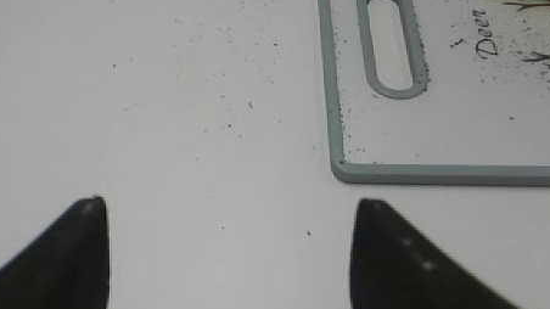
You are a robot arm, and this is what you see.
How far in front of the tool tip does the board at (x=337, y=55) sit along the gripper's pointing direction, ignoring sideways offset?
(a) 303 mm
(b) 1332 mm
(c) 636 mm
(d) 2790 mm
(a) 303 mm
Sideways move to line up with the board at (x=337, y=55), please.
(a) left by 80 mm
(b) right by 80 mm
(b) right by 80 mm
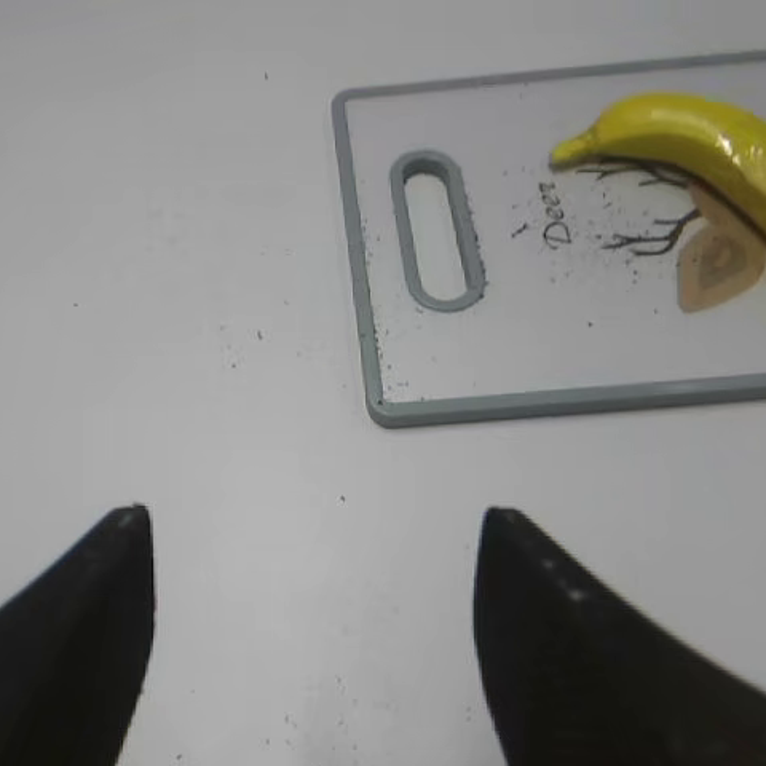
How far in front of the tool tip does the board at (x=538, y=398) sit along the gripper's pointing direction, ignoring sideways offset?
(a) 239 mm
(b) 82 mm
(c) 118 mm
(d) 168 mm
(a) 239 mm
Sideways move to line up with the board at (x=538, y=398), please.
(a) right by 108 mm
(b) left by 108 mm
(a) right by 108 mm
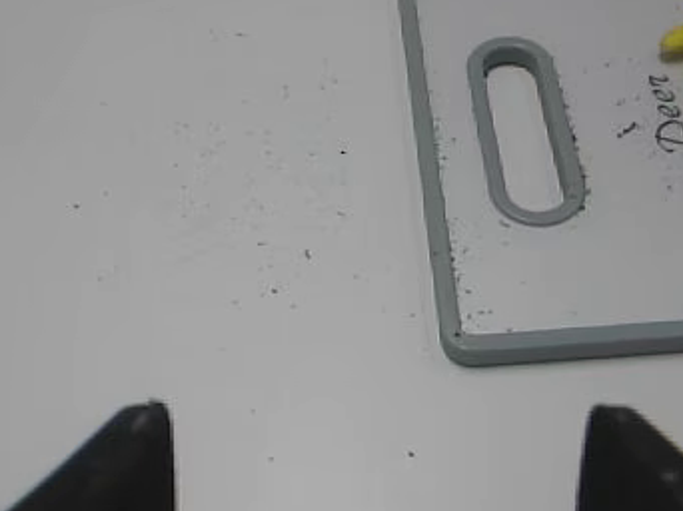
How far in front of the tool tip does the board at (x=514, y=340) sit along the gripper's pointing direction, ignoring sideways offset?
(a) 230 mm
(b) 456 mm
(a) 230 mm
Sideways move to line up with the board at (x=514, y=340), please.
(a) left by 55 mm
(b) right by 55 mm
(b) right by 55 mm
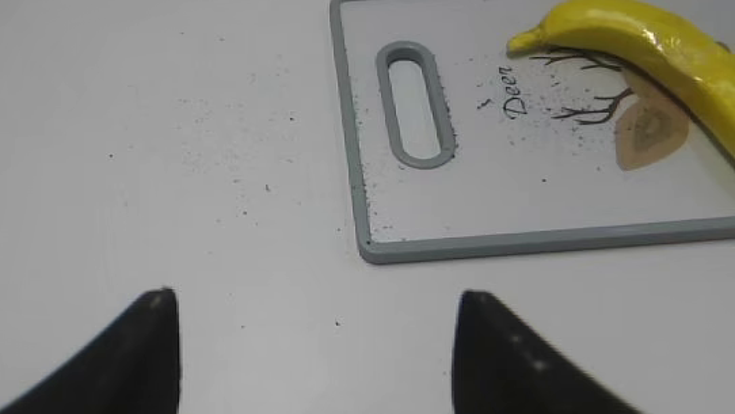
How far in front of the tool tip does the slot handle at (x=414, y=103) sit along the gripper's pointing direction, ignoring sideways offset?
(a) 326 mm
(b) 148 mm
(a) 326 mm
Sideways move to line up with the slot handle at (x=414, y=103), please.
(a) right by 68 mm
(b) left by 68 mm
(a) right by 68 mm
